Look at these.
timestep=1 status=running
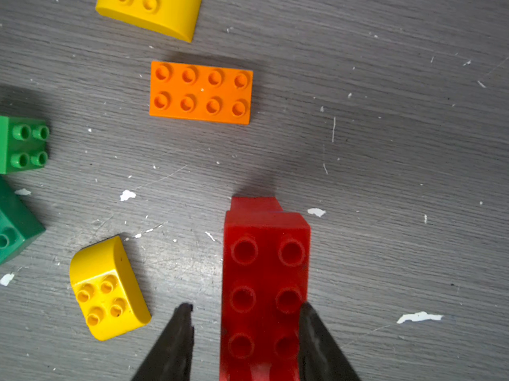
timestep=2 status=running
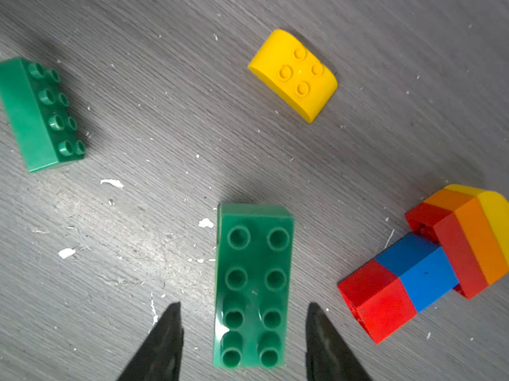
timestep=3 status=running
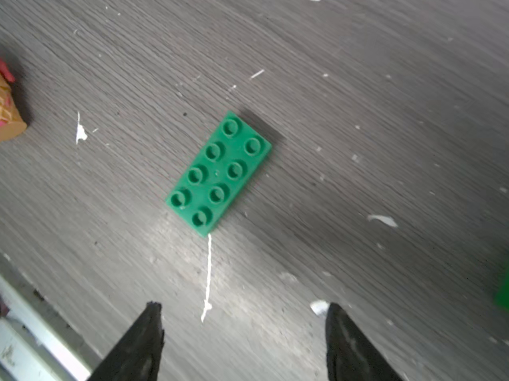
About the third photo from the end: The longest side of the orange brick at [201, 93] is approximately 0.06 meters.
